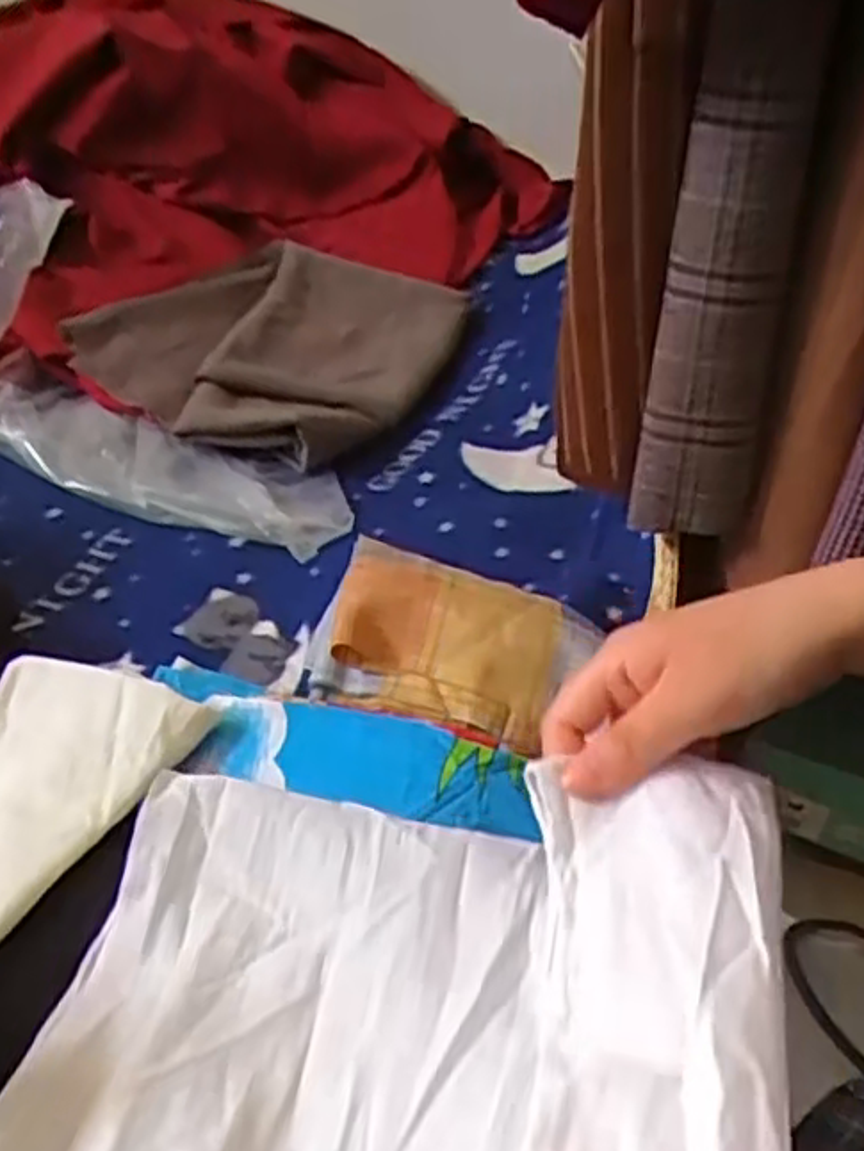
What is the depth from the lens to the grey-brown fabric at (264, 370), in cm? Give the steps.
Edge pixels: (65, 320), (405, 414)
True size parallel to the image plane ≈ 29.3 cm
Apparent size = √((405 - 65)² + (414 - 320)²) = 353 px
Focal length ≈ 1050 px
Distance = focal length × true size / apparent size = 1050 × 29.3 / 353 = 87.2 cm
